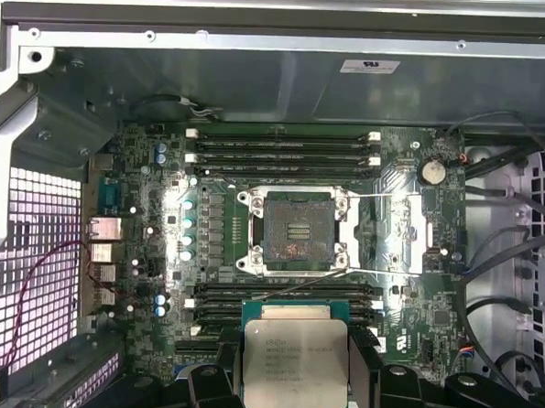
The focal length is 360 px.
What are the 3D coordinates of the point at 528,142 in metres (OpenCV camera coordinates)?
(0.227, -0.055, 0.317)

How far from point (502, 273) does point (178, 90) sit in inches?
12.30

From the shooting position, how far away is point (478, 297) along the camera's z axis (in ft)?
1.043

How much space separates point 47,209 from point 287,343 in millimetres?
174

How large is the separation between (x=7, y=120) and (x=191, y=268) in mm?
172

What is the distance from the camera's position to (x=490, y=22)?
161 millimetres

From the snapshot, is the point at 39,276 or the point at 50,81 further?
the point at 39,276

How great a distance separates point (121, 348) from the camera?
11.43 inches

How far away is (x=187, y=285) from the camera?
0.989ft

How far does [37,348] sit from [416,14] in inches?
10.69

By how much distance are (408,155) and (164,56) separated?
22.0 cm

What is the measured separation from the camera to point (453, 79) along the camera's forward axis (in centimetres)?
20.1

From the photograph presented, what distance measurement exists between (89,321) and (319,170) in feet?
0.707

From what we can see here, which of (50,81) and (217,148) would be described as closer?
(50,81)

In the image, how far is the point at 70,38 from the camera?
0.157 m

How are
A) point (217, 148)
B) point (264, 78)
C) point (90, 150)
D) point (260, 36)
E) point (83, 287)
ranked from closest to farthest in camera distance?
1. point (260, 36)
2. point (264, 78)
3. point (90, 150)
4. point (83, 287)
5. point (217, 148)

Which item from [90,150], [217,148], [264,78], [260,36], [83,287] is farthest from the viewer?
[217,148]

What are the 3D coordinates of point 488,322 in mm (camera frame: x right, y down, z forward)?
(192, 105, 317)

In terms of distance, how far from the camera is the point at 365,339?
136mm

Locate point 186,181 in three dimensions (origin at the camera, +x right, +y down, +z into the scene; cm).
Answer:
(-7.2, -1.9, 30.4)

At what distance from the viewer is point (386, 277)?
0.999 feet

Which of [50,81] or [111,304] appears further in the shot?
[111,304]

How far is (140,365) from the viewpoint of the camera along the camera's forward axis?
11.72 inches
